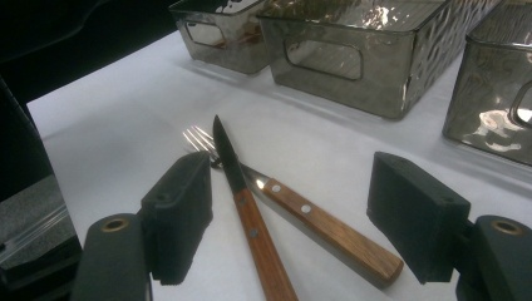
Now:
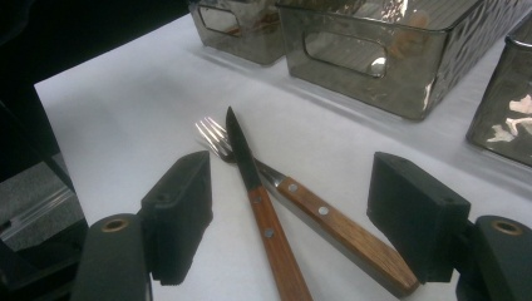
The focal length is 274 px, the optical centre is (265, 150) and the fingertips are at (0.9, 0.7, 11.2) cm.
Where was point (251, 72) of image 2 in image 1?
[238, 81]
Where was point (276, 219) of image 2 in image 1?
[261, 219]
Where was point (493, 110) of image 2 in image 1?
[465, 106]
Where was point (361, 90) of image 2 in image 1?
[343, 94]
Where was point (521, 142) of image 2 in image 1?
[492, 134]
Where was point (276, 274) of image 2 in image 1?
[261, 272]
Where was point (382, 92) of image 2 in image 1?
[362, 94]
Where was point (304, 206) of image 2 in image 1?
[287, 205]
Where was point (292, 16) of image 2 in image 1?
[273, 27]
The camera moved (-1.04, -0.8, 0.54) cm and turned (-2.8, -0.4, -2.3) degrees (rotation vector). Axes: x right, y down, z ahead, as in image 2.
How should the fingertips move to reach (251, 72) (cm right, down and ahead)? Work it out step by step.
Same point in image 1: (238, 81)
Lens distortion: small
With the camera's turn undone = (238, 81) rotated by (2.8, 0.4, 2.3) degrees = (243, 66)
Shift in x = 243 − 251 = -8 px, too small to triangulate
Estimated depth ≈ 32.8 cm
Right of the camera = (x − centre x) × depth / focal length = (251 − 265) × 32.8 / 274 = -1.7 cm
Down from the camera = (y − centre y) × depth / focal length = (72 − 150) × 32.8 / 274 = -9.3 cm
Offset = (right, down, depth) − fingertips = (-1.7, -9.3, 32.8) − (0.9, 0.7, 11.2) = (-2.6, -10.0, 21.6) cm
If I closed now, would that point be between the fingertips? no
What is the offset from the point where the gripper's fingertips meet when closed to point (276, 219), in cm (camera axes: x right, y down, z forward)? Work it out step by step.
Same point in image 1: (261, 219)
Lens distortion: small
With the camera's turn undone = (261, 219) rotated by (2.8, 0.4, 2.3) degrees = (260, 205)
Shift in x = 260 − 276 = -16 px
Pixels from centre = 260 − 265 = -5 px
Depth = (focal length × move right − pixels from centre × move ahead) / shift = (274 × (-1.04) − (-5) × 0.54) / (-16) = (-284.96 − (-2.7)) / (-16) = -282.26 / (-16) = 17.6 cm
Right of the camera = (x − centre x) × depth / focal length = (276 − 265) × 17.6 / 274 = 0.7 cm
Down from the camera = (y − centre y) × depth / focal length = (219 − 150) × 17.6 / 274 = 4.4 cm
Offset = (right, down, depth) − fingertips = (0.7, 4.4, 17.6) − (0.9, 0.7, 11.2) = (-0.2, 3.7, 6.4) cm
If I closed now, would that point be between the fingertips? no
